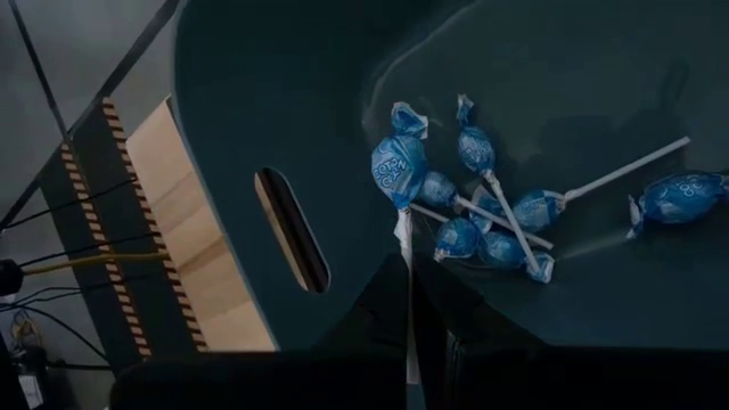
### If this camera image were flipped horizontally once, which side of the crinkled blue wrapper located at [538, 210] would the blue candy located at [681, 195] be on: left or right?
left

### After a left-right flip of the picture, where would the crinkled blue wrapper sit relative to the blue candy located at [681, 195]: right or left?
right

